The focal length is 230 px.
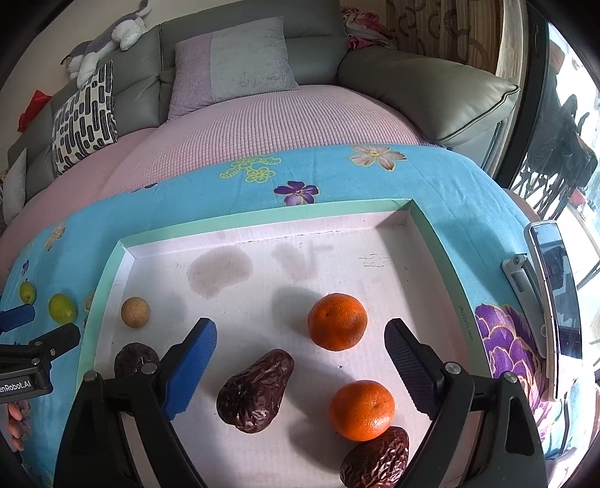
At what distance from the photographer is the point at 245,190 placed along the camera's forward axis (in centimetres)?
25.5

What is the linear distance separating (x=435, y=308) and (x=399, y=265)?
47 millimetres

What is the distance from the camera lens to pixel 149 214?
25.1 cm

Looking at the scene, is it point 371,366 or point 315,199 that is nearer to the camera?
point 371,366

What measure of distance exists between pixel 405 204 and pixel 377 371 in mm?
140

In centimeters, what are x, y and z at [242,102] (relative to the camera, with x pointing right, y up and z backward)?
(-14.9, 40.8, -48.8)

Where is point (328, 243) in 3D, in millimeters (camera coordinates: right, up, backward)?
(25, 12, -196)

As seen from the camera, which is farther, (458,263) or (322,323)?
(458,263)

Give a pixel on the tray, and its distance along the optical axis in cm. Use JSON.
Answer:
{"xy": [113, 270], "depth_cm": 17.3}

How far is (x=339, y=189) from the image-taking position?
0.796ft

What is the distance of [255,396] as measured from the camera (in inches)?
4.02

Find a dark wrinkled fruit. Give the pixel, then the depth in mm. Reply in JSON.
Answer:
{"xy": [255, 390], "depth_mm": 104}

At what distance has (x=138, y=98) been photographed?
58.7 cm

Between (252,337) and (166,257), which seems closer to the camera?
(252,337)

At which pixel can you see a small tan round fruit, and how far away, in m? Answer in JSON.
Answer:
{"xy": [135, 312], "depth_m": 0.147}

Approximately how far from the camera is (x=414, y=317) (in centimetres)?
14.9

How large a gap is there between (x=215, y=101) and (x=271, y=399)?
720mm

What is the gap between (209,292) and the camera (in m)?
0.18

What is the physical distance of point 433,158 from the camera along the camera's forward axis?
28.2cm

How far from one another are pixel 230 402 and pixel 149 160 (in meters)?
0.47

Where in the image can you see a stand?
(525, 300)
